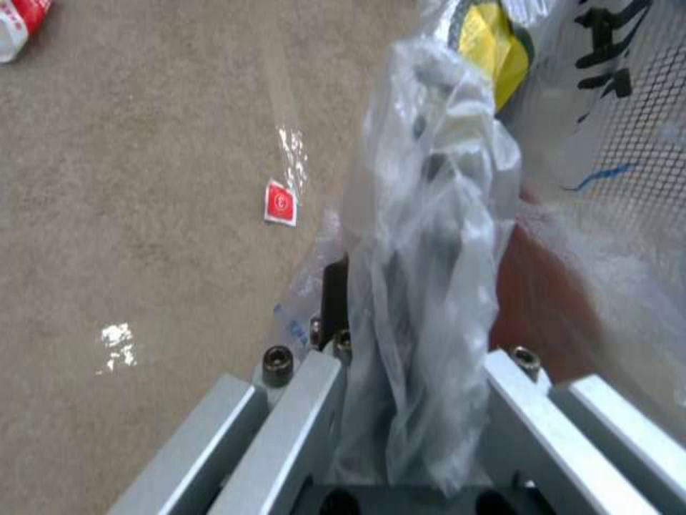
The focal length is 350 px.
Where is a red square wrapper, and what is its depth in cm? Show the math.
Pixel: (279, 199)
Opposite edges: (265, 202), (296, 203)
Apparent span = sqrt((296 - 265)^2 + (203 - 202)^2) = 31 px
True span ≈ 4.5 cm
Distance from the camera = focal length * true span / apparent span = 350 * 4.5 / 31 = 50.8 cm
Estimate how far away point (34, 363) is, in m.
0.368
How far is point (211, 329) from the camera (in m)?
0.434
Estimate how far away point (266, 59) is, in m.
0.608
